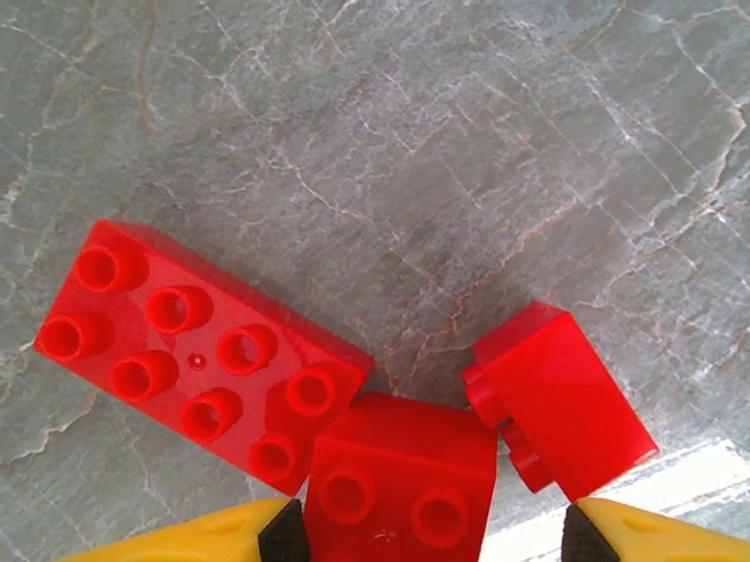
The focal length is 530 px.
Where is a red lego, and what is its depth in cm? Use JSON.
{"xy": [403, 469], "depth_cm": 9.1}
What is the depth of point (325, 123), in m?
0.12
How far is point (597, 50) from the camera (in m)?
0.12
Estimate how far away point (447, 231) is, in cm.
12.4
